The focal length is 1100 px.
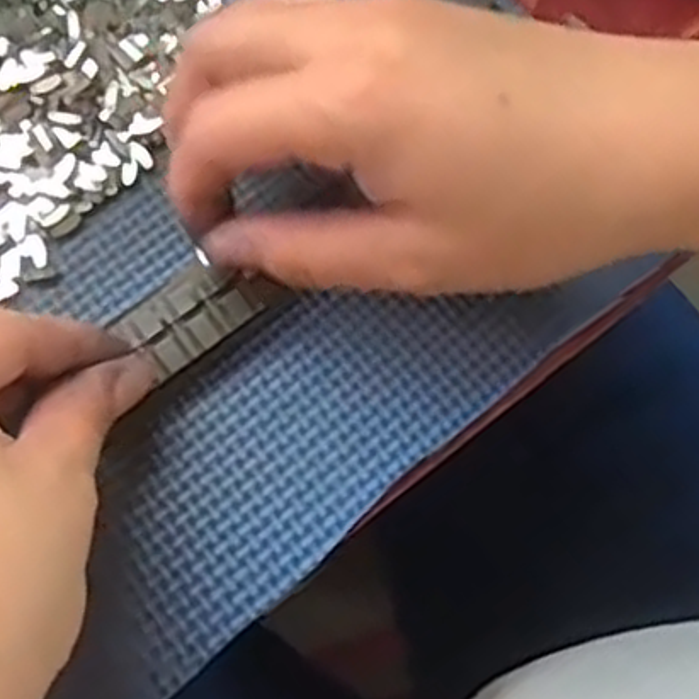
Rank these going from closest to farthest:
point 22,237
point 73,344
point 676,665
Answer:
point 73,344
point 22,237
point 676,665

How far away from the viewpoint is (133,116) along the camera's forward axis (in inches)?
12.62

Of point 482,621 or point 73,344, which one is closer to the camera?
point 73,344

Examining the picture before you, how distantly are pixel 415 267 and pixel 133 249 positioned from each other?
93 mm

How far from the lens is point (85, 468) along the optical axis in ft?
0.806

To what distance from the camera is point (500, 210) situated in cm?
25.1

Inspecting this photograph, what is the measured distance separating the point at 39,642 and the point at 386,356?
132 mm

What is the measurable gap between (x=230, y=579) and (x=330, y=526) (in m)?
0.030

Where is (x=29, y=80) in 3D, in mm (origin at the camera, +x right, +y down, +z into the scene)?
(-94, -79, 310)

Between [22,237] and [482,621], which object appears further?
[482,621]

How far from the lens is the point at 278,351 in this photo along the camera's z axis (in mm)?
314

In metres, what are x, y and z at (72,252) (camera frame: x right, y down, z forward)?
(-0.080, -0.028, 0.311)

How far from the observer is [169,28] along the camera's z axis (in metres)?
0.328

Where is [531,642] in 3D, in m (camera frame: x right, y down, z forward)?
(0.073, 0.120, 0.486)

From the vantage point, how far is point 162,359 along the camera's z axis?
0.973 feet

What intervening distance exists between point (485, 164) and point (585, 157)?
2.2cm

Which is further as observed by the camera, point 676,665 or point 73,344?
point 676,665

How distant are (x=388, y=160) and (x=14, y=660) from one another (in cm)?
13.1

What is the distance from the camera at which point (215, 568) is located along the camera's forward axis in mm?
296

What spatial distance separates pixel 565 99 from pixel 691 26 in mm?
149

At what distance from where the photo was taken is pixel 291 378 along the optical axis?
1.025 feet

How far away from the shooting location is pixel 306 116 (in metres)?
0.247

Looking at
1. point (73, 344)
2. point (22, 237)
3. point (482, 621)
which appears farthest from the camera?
point (482, 621)
